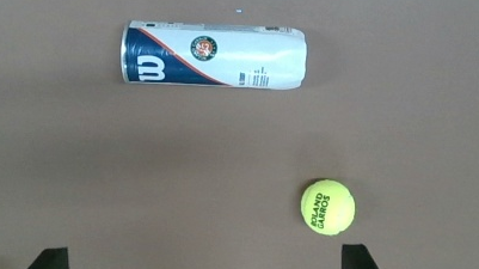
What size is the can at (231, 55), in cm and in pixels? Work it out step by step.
Actual size: about 20.9 cm
Endpoints: (121, 51), (304, 59)
Apparent size = sqrt((304 - 121)^2 + (59 - 51)^2) = 183 px
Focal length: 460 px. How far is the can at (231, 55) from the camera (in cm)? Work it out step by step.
Distance = focal length * actual size / apparent size = 460 * 20.9 / 183 = 52.5 cm
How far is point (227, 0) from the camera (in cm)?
58.4
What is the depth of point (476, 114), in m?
0.612
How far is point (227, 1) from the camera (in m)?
0.585
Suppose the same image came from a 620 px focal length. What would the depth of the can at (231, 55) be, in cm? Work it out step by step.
Distance = focal length * actual size / apparent size = 620 * 20.9 / 183 = 70.8 cm
